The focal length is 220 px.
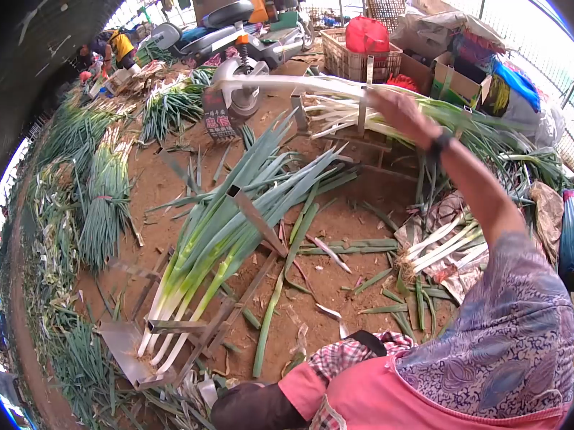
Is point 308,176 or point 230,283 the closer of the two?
point 308,176

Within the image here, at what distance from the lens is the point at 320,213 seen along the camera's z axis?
870mm

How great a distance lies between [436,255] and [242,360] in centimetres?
84.6

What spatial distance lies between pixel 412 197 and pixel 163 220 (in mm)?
1274

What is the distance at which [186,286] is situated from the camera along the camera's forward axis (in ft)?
1.95

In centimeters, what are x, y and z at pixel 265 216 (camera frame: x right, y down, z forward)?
(-6.5, 0.5, 65.1)

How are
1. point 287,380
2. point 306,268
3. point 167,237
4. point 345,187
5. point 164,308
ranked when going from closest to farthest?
point 287,380 < point 164,308 < point 306,268 < point 345,187 < point 167,237

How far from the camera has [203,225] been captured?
659mm

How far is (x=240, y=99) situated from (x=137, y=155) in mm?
945

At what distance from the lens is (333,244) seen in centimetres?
81.5

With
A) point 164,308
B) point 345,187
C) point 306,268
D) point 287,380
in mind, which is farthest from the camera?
point 345,187

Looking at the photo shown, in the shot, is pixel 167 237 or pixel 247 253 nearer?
pixel 247 253

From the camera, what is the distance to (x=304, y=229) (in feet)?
2.77

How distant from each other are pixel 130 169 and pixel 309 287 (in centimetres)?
147.6

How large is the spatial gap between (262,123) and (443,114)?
96.5cm

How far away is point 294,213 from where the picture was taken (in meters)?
0.88

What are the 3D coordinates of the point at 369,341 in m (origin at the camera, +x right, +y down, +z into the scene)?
(0.164, 0.252, 0.367)

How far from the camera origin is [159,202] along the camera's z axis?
43.04 inches

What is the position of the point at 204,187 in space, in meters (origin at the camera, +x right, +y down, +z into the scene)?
(-0.406, -0.139, 1.032)

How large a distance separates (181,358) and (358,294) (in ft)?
2.58

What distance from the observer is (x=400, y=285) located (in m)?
0.69

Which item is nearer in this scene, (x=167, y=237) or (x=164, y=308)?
(x=164, y=308)

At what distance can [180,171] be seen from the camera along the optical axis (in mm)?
1140
